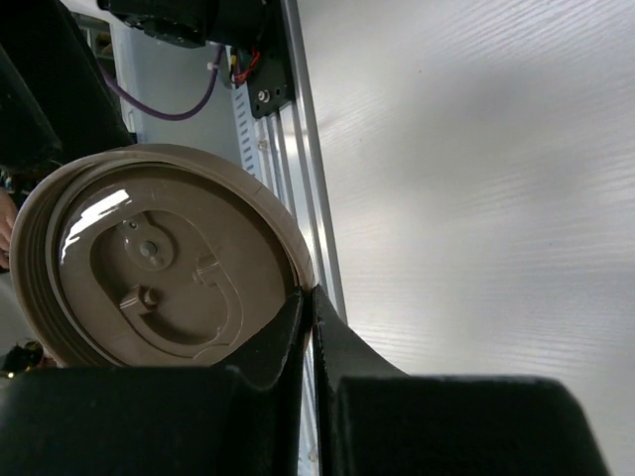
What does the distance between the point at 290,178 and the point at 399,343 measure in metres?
0.200

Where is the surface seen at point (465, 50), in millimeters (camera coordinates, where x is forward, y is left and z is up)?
(252, -97, 125)

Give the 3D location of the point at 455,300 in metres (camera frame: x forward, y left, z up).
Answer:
(0.277, -0.099, -0.043)

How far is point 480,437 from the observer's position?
0.031 metres

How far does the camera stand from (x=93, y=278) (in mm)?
154

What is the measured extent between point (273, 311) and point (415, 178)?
0.608 feet

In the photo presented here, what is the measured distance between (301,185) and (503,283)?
0.714 feet

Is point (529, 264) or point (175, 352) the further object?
point (529, 264)

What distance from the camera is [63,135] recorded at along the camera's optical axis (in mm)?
157

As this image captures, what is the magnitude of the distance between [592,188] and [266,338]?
20.2 centimetres

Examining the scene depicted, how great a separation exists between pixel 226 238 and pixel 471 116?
193 mm

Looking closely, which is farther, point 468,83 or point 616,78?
point 468,83

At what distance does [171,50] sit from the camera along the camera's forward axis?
2.018ft

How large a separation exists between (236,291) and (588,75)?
211 mm

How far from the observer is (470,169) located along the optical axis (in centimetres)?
25.8

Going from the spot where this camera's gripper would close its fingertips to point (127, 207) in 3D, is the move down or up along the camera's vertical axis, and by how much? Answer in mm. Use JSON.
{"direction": "up", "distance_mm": 32}

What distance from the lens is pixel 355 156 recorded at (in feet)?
1.106

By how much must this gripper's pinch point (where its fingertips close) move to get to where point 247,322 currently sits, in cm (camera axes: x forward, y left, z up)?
(0.3, 2.4, -1.2)

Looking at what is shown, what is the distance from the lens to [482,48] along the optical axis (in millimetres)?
243

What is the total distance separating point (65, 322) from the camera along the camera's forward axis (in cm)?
16.1

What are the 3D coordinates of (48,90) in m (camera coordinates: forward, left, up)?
(0.155, 0.109, 0.061)

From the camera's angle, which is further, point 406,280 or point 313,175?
point 313,175

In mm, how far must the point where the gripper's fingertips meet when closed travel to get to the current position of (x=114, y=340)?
86

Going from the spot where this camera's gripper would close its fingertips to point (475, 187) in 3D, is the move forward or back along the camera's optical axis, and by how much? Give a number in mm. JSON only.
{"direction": "forward", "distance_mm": 108}

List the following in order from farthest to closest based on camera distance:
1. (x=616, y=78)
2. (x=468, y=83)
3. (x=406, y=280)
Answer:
(x=406, y=280) > (x=468, y=83) > (x=616, y=78)

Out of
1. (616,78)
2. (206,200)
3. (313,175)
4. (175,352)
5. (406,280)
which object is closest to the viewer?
(206,200)

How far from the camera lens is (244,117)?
46.7cm
